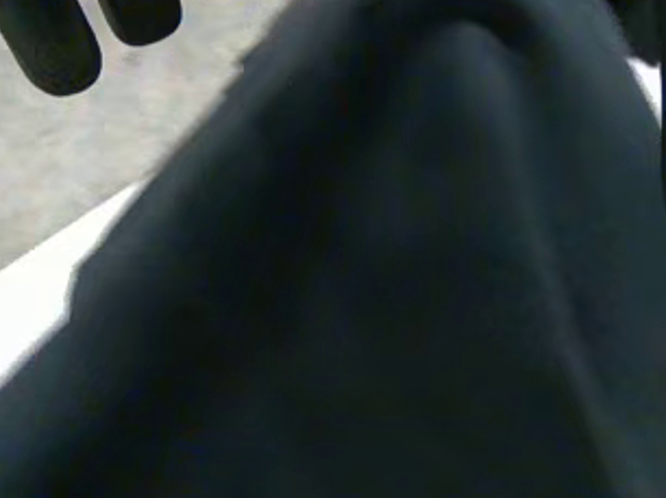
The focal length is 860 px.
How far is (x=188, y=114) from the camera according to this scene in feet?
2.897

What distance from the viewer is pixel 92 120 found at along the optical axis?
81.3 cm

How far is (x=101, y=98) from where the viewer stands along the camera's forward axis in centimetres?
81.8

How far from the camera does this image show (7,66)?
0.758 metres

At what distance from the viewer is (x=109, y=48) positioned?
82.4 cm
